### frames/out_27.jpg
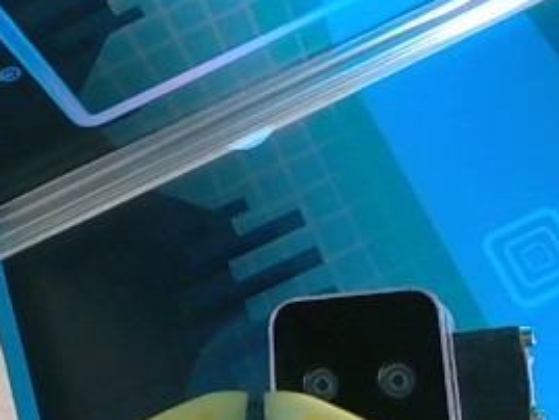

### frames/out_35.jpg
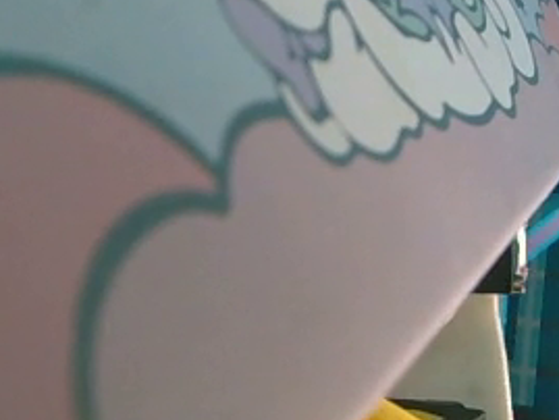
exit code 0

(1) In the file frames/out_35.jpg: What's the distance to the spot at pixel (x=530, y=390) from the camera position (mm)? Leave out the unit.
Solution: 635
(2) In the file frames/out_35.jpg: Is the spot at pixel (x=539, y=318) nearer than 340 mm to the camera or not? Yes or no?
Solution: No
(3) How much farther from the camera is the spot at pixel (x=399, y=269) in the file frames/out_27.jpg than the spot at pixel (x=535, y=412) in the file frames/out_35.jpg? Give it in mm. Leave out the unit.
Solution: 123
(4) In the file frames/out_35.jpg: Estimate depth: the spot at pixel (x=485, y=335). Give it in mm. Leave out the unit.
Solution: 215
